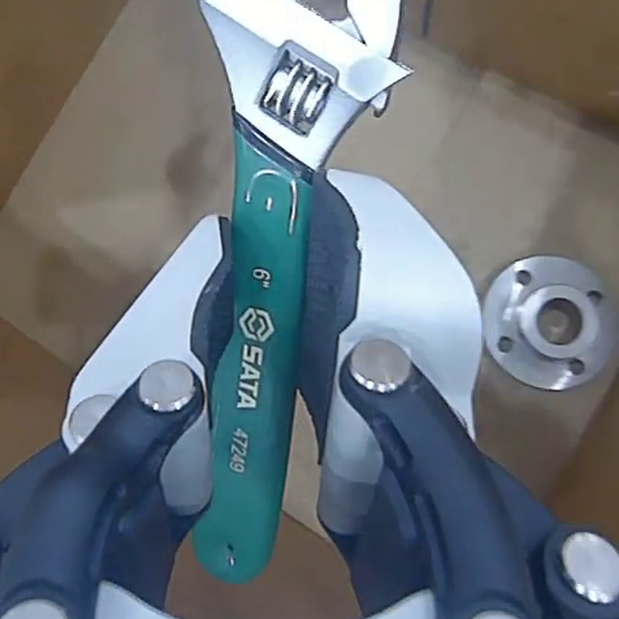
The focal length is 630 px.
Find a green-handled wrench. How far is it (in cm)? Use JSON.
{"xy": [301, 72], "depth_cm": 11.4}
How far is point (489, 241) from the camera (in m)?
0.277
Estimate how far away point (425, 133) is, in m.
0.290
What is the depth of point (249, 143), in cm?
11.9
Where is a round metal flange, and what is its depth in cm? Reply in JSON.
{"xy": [549, 315], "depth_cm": 26.1}
